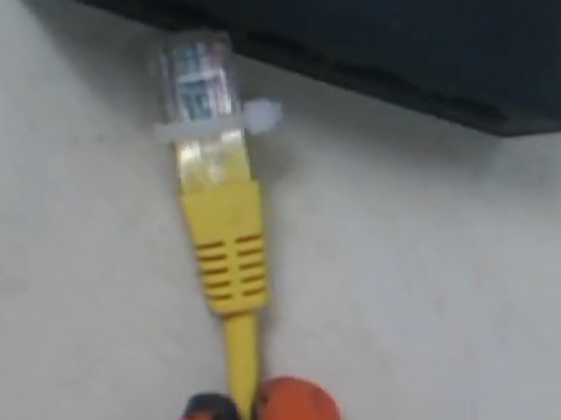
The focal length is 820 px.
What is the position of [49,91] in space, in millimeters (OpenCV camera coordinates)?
(-35, -18, 124)

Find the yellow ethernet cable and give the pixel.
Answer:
(236,353)

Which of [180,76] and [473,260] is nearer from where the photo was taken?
[180,76]

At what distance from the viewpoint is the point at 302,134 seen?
13.1cm

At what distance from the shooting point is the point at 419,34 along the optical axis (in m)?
0.11

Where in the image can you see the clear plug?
(195, 86)

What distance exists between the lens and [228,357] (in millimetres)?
121

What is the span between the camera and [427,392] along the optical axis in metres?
0.14

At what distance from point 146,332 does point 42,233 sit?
0.02 m

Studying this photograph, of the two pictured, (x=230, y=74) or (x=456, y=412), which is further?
(x=456, y=412)

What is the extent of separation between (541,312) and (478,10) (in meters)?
0.05

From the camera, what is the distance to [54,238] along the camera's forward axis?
0.407 ft

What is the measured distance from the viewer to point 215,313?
129 mm

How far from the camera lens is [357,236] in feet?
0.44

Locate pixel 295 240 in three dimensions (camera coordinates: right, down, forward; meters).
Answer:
(0.002, 0.005, 0.131)

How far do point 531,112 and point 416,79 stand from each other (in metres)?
0.02

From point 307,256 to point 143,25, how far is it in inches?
1.73

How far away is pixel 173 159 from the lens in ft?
0.42
